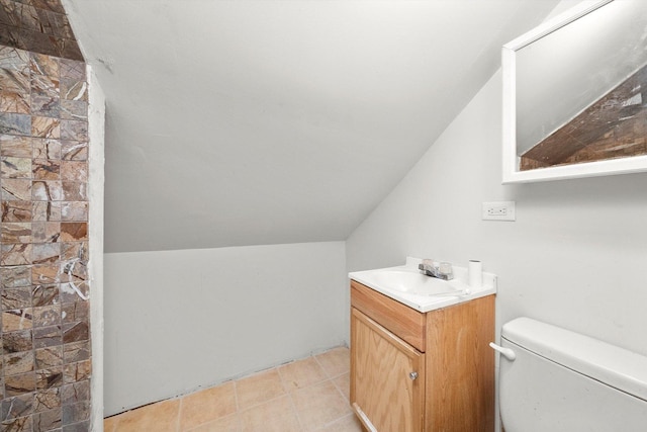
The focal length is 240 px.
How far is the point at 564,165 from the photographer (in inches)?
32.6

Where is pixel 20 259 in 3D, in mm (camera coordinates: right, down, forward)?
(-889, 128, 699)

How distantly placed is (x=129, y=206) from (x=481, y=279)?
1.78m

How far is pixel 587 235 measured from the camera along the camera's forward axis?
0.84m

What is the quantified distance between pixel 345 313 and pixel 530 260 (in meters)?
1.53

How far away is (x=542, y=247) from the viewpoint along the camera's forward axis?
3.13 feet

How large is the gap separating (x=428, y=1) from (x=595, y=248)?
1.02 m

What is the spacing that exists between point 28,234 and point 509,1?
1756 millimetres

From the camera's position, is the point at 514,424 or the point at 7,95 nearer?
the point at 7,95

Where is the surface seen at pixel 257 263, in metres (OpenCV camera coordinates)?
(-0.51, 0.37, 1.83)

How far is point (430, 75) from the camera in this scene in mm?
1026

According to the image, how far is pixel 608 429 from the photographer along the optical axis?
649mm

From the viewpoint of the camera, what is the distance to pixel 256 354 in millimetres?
1832

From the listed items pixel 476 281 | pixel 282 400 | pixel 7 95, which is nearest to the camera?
pixel 7 95

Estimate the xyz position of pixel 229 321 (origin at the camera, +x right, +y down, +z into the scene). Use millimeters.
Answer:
(-685, 770, 1744)

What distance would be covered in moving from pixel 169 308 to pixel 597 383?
2.01m

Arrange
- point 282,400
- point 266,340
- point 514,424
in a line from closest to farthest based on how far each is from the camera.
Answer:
point 514,424, point 282,400, point 266,340

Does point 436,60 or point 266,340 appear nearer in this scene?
point 436,60

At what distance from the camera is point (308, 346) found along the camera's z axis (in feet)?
6.65

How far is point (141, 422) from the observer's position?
1.41 metres

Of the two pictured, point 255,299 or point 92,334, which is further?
point 255,299

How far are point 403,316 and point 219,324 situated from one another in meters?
1.35

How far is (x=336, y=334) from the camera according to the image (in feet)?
7.09
